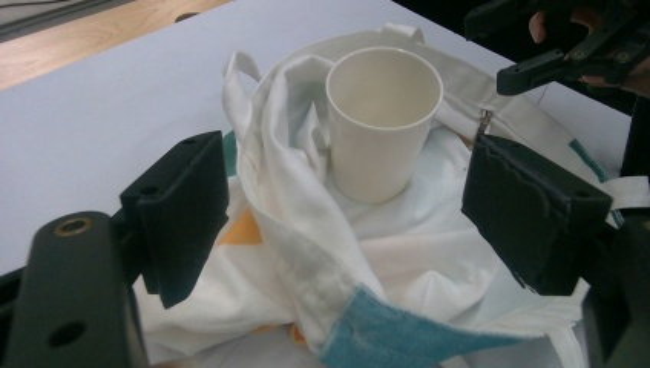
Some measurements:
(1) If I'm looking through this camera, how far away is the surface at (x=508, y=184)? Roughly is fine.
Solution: It's 9cm away.
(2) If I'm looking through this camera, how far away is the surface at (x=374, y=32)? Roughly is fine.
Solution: It's 25cm away.
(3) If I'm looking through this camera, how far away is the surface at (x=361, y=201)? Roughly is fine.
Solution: It's 27cm away.
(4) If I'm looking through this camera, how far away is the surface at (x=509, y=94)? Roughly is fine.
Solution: It's 24cm away.
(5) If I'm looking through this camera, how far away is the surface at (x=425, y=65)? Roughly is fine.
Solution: It's 21cm away.
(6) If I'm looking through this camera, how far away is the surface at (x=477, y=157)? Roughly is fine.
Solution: It's 10cm away.
